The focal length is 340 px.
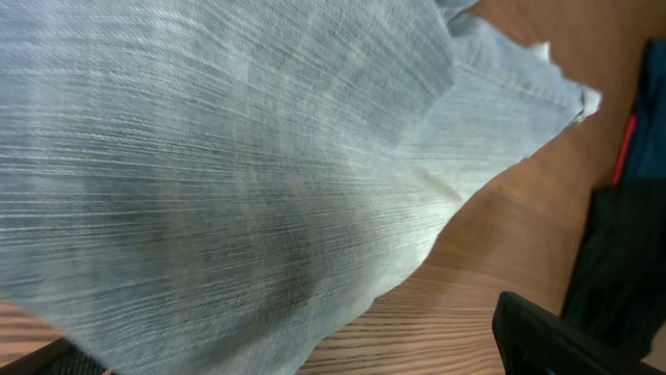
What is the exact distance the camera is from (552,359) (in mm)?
72

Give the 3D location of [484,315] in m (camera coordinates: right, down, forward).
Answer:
(0.159, 0.132, 0.351)

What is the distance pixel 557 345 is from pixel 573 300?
54.4 centimetres

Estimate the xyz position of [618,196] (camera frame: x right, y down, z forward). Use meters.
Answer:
(0.428, 0.012, 0.500)

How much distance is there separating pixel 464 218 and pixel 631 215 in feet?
1.342

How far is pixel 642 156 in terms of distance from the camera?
0.517 meters

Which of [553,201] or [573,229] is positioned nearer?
[553,201]

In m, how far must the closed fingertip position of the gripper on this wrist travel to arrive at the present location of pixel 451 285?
0.242

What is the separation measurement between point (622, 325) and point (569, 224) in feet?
0.827

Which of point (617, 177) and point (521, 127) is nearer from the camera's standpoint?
point (521, 127)

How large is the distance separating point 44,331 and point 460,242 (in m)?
0.286

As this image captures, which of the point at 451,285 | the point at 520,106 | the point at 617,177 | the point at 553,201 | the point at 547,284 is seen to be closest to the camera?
the point at 520,106

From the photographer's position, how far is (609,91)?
0.457 meters

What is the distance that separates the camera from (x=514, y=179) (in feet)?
1.119

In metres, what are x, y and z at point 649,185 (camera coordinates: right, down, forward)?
(0.500, -0.004, 0.527)

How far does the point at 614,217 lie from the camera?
19.66 inches

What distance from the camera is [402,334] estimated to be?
0.901 ft

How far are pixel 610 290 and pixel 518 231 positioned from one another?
0.319 m

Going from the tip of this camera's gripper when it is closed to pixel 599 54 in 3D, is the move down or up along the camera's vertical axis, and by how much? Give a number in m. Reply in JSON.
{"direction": "up", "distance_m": 0.201}

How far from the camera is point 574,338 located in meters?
0.066

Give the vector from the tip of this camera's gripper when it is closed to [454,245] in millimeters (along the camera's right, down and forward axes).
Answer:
(108, 16, 203)

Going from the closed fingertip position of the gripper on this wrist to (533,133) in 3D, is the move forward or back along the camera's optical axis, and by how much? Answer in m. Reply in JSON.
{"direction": "forward", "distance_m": 0.190}

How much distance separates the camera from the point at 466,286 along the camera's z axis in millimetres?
321

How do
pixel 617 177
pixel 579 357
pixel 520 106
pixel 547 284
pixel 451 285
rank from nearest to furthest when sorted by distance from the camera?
pixel 579 357, pixel 520 106, pixel 451 285, pixel 547 284, pixel 617 177

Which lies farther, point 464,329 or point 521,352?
point 464,329

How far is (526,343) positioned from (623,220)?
0.591 meters

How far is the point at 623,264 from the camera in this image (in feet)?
1.786
